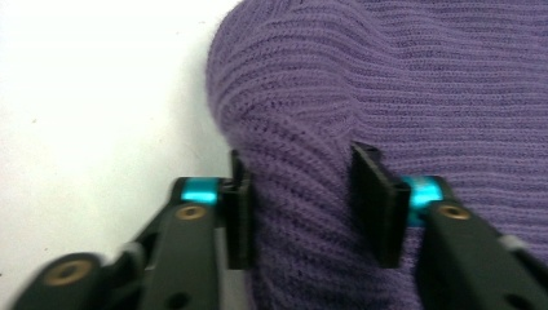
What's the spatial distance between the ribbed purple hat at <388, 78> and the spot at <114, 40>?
The actual distance between the ribbed purple hat at <388, 78> and the spot at <114, 40> is close to 12.5 centimetres.

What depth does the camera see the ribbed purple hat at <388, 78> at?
The scene depth at the ribbed purple hat at <388, 78> is 11.1 centimetres.

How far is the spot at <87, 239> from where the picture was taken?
From the viewpoint of this photo, the spot at <87, 239> is 10.0 centimetres away.

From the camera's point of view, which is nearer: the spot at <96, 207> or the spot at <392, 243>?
Measured from the camera, the closer of the spot at <96, 207> and the spot at <392, 243> is the spot at <392, 243>.

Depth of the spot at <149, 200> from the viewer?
The depth of the spot at <149, 200> is 10.7 centimetres.

